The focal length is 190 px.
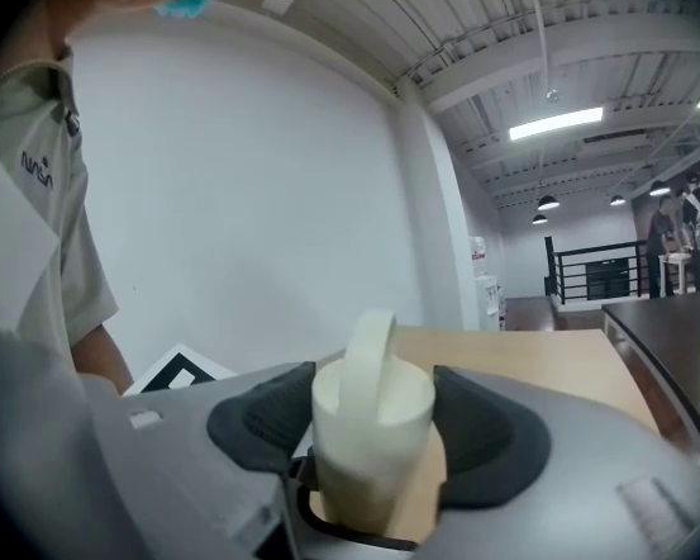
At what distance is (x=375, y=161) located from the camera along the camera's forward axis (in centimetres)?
115.9

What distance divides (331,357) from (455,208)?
57.39 inches

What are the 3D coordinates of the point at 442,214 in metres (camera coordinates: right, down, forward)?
(0.683, -0.489, 1.276)

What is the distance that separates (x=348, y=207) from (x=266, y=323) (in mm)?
693

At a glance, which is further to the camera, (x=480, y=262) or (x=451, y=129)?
(x=451, y=129)

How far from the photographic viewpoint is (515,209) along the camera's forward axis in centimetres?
399.2

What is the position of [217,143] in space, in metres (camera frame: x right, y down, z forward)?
(-0.524, -0.510, 0.569)

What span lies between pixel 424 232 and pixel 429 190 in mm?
333

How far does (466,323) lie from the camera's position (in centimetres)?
130.5

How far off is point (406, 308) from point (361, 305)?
41.5 cm

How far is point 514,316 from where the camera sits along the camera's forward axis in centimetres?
255.8

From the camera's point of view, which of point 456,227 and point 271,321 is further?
point 456,227

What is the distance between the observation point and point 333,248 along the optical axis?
89.5 cm

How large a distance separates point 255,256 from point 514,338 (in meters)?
1.036

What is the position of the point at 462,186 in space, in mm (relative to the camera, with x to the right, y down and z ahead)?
(1815, -1530, 2601)

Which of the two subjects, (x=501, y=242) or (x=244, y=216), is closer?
(x=244, y=216)

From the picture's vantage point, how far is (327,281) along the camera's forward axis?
86.2cm

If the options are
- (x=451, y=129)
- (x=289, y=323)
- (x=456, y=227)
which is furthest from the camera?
(x=451, y=129)

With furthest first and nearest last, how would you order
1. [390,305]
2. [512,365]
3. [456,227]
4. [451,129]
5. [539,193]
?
[539,193] → [451,129] → [456,227] → [390,305] → [512,365]

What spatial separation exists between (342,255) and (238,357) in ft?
2.025

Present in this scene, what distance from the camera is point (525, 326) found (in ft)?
6.803

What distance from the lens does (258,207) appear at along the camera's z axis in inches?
26.89

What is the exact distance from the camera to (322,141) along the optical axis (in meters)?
0.890
